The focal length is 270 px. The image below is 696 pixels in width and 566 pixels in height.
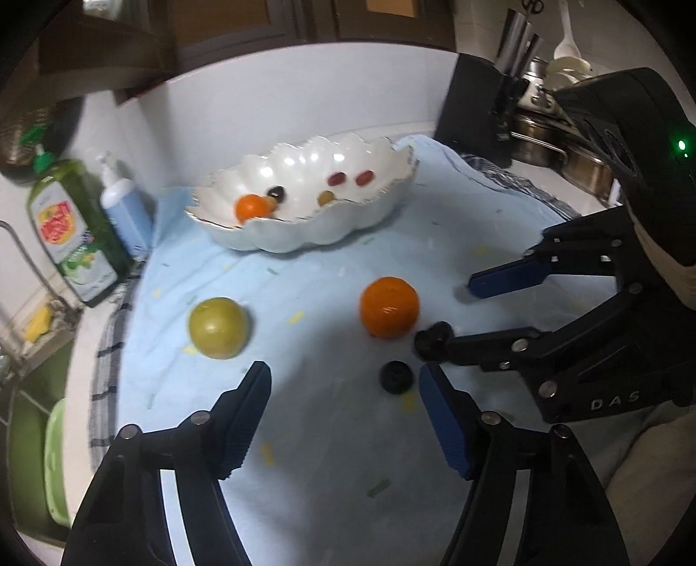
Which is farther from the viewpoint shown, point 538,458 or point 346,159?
point 346,159

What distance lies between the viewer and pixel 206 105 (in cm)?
29.2

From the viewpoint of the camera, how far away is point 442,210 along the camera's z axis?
1.012 ft

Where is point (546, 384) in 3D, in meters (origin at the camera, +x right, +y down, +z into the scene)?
(0.072, 0.032, 0.072)

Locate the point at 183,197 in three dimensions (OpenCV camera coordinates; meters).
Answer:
(-0.257, -0.157, 0.349)

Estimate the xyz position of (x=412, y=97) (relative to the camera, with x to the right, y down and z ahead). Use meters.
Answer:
(0.142, -0.419, 0.439)

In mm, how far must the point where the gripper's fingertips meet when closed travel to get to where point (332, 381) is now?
50

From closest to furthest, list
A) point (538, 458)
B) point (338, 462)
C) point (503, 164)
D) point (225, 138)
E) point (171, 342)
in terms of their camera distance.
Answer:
1. point (538, 458)
2. point (338, 462)
3. point (171, 342)
4. point (225, 138)
5. point (503, 164)

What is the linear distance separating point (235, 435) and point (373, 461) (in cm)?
9.6

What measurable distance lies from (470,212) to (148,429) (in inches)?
15.92

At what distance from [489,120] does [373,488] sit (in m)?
0.53

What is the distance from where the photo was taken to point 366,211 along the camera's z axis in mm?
231

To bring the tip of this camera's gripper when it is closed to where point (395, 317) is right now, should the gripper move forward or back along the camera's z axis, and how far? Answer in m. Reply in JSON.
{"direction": "forward", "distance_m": 0.047}

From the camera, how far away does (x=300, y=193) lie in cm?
36.8

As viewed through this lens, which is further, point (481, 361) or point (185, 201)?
point (185, 201)

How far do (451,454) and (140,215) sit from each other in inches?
17.20

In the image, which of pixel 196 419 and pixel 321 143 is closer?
pixel 196 419

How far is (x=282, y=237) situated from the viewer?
0.22 m

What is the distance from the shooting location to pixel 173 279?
0.28 meters

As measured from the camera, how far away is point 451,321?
195 mm

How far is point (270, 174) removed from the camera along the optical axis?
0.38m

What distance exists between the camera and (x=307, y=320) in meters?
0.21

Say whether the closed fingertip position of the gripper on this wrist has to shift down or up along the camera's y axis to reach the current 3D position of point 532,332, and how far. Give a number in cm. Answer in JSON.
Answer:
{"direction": "up", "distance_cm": 1.9}

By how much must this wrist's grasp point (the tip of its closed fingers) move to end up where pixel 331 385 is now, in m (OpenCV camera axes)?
(-0.009, 0.025, 0.041)

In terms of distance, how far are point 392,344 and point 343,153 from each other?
32.5cm

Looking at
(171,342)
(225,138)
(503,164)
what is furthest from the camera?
(503,164)

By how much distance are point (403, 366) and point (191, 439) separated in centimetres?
13.3
